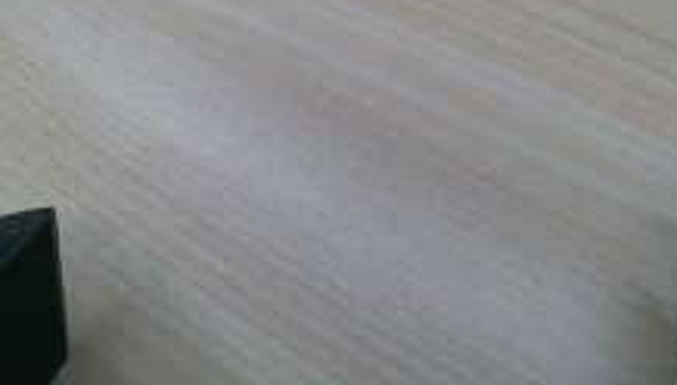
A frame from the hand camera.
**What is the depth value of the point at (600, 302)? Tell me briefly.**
About 4.2 inches from the camera.

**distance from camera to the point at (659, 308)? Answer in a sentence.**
The depth is 4.2 inches.

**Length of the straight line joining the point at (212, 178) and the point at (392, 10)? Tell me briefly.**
1.9 inches

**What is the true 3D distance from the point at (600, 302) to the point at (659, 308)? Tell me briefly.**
Somewhere around 0.4 inches.

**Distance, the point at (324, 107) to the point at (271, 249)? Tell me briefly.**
Around 1.1 inches.

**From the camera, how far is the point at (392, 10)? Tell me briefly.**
Roughly 5.1 inches.

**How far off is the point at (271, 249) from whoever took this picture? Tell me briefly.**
About 4.2 inches from the camera.

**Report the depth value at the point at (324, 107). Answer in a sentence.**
It's roughly 4.7 inches from the lens.

